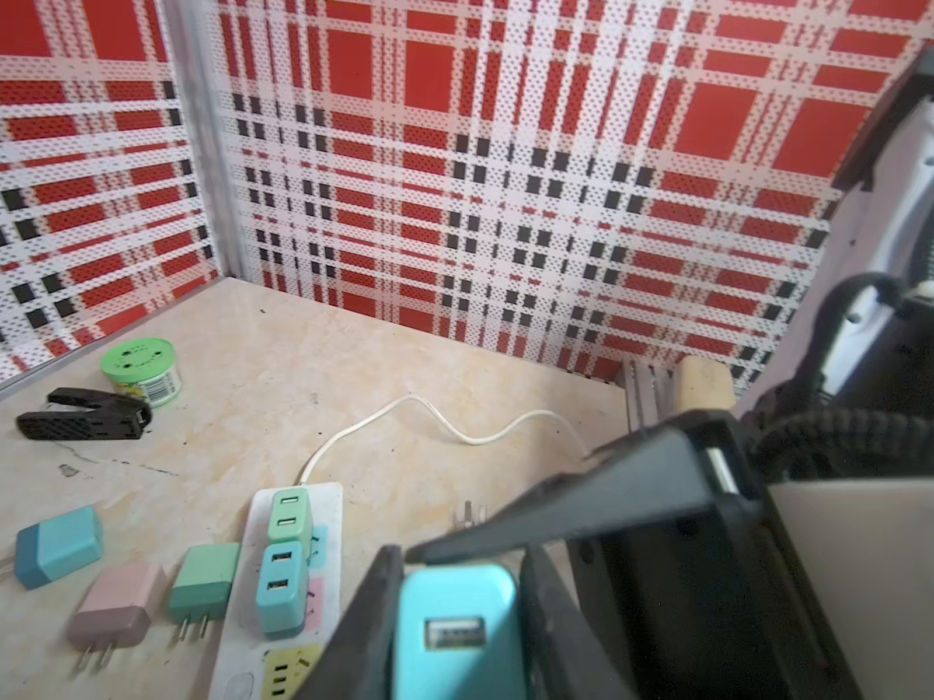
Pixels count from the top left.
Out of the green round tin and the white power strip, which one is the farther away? the green round tin
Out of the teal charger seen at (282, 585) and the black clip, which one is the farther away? the black clip
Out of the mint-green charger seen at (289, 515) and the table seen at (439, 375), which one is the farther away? the table
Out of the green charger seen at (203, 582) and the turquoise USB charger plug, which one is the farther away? the green charger
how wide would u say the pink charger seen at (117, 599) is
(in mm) Around 50mm across.
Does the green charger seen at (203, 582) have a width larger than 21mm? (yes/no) Yes.
